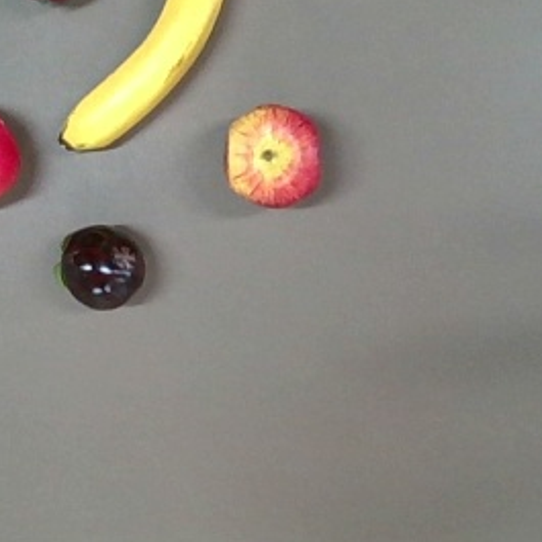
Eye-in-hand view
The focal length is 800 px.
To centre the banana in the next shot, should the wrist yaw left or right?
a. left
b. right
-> a
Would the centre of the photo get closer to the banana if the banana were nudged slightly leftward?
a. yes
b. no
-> b
